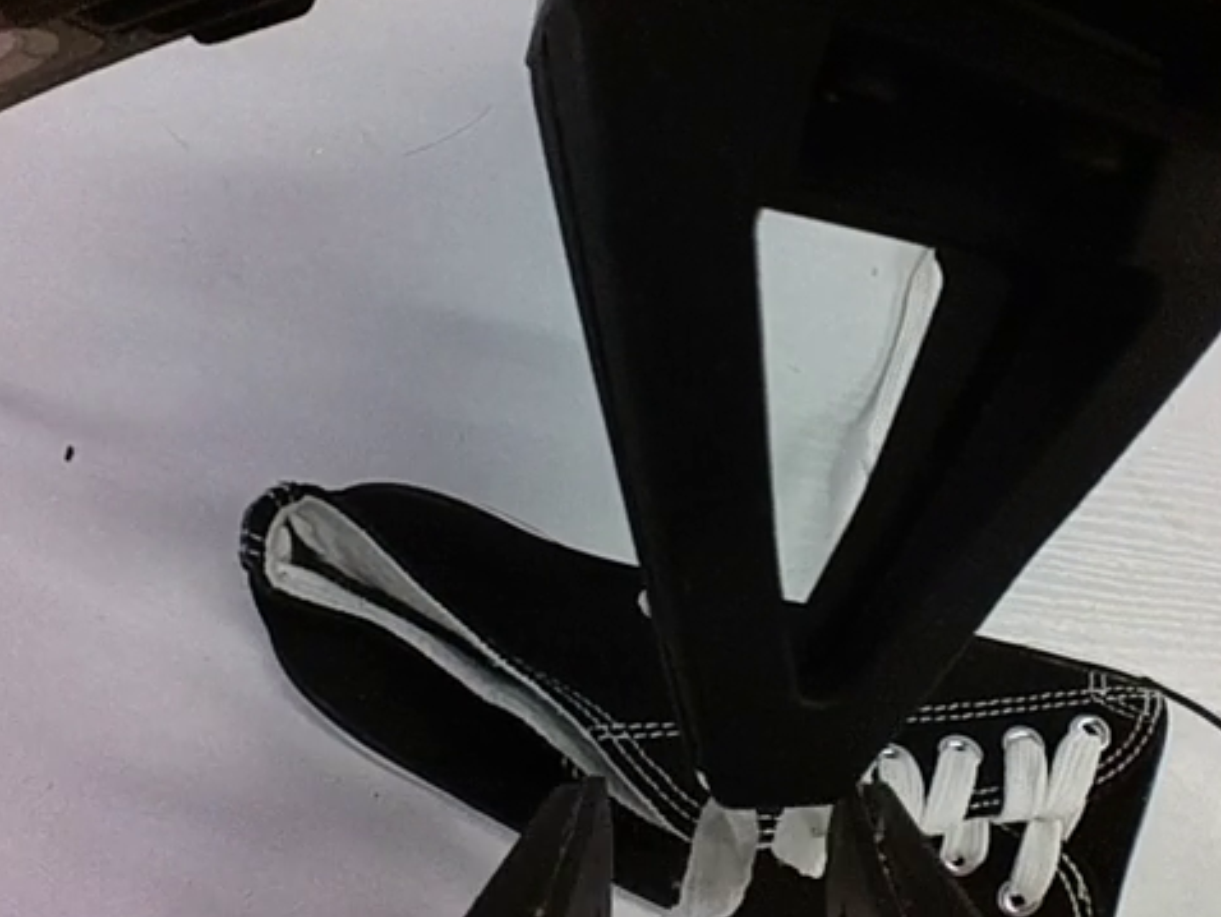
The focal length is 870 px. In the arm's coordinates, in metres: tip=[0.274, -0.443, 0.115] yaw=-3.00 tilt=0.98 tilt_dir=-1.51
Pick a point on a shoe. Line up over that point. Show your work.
Shoe: pixel (1107, 821)
Going straight down, the gripper lands at: (735, 812)
Gap right in the image: about 0.089 m
Gap up in the image: about -0.006 m
Image right, in the arm's axes = (cos(yaw), sin(yaw)) = (cos(-3.00), sin(-3.00)) = (-0.990, -0.141)
Image up, in the arm's axes = (-sin(yaw), cos(yaw)) = (0.141, -0.990)
Move = gap right * image right + gap up * image up = 0.089 * (-0.990, -0.141) + (-0.006) * (0.141, -0.990) = (-0.089, -0.007) m
New position = tip + move = (0.274, -0.443) + (-0.089, -0.007) = (0.185, -0.450) m
Length of the move = sqrt((-0.089)^2 + (-0.007)^2) = 0.089 m
Already lined up (within 0.02 m)? 0.089 >= 0.02, so no
